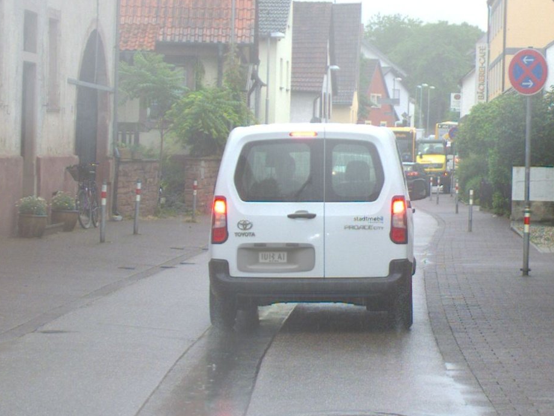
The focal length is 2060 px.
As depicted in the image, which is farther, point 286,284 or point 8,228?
point 8,228

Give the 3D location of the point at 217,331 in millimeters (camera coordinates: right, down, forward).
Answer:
(-495, 1032, 17318)

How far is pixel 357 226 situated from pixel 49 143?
17.3 meters

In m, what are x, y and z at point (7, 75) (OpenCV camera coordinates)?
(-4.02, -1.97, 30.88)

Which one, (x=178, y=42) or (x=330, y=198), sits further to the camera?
(x=178, y=42)

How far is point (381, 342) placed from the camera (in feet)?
56.3

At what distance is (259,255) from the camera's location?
56.4ft

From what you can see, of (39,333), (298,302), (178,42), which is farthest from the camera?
(178,42)

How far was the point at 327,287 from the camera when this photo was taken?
56.6 ft

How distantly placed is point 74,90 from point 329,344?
20051mm

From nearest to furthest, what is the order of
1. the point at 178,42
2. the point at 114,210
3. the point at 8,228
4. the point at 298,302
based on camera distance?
the point at 298,302 → the point at 8,228 → the point at 114,210 → the point at 178,42

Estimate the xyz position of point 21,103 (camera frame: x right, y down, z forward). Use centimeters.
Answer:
(-385, -156, 3109)

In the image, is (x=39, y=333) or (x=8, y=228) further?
(x=8, y=228)

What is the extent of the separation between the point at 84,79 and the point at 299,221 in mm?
19680

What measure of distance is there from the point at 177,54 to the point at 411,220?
28.8m

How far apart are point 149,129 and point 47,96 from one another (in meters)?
17.1

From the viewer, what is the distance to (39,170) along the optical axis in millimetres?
32284

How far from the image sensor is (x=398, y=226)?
17244 millimetres

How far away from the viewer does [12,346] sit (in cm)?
1543

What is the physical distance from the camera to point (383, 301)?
17.3 metres

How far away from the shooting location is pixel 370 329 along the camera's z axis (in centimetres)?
1743

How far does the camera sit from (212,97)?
49722 mm

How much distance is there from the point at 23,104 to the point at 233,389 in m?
14.7
